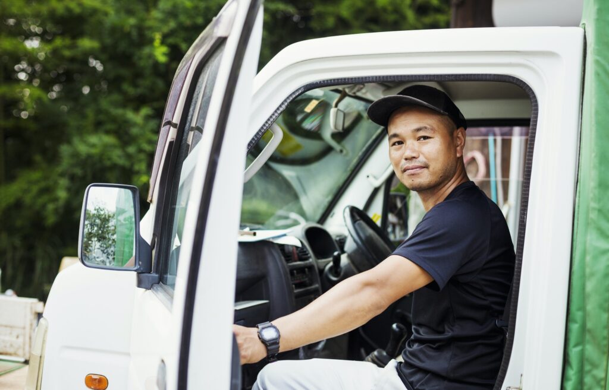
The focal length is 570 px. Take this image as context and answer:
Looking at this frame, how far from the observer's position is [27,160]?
6934 millimetres

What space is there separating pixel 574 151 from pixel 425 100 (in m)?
0.58

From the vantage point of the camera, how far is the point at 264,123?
5.61 ft

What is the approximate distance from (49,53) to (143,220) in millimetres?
5097

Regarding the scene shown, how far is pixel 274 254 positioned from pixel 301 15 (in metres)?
5.86

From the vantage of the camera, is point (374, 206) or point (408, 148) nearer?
point (408, 148)

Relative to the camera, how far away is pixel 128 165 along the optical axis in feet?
19.7

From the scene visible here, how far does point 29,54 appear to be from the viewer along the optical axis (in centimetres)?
608

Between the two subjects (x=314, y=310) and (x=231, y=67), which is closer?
(x=231, y=67)

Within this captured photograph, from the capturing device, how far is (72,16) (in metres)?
6.46

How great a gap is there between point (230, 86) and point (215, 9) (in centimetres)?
557

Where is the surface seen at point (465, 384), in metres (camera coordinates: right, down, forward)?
(0.47, 0.55, 1.64)

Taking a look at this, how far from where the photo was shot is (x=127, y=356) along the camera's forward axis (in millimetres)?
1719

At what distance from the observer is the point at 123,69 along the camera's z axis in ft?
21.1

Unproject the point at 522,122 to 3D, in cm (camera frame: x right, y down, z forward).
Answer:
(114, -38, 296)

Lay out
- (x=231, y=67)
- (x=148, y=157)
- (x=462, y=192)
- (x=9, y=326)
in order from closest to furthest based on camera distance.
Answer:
(x=231, y=67), (x=462, y=192), (x=9, y=326), (x=148, y=157)

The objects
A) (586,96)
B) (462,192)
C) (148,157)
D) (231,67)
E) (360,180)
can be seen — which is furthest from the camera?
(148,157)

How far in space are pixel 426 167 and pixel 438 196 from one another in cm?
14

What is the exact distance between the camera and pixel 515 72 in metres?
1.52

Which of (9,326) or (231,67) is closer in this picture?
(231,67)

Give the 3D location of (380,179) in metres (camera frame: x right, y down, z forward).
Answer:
(0.44, -0.09, 3.25)

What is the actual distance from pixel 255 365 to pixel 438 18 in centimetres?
647

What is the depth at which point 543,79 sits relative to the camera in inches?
58.5
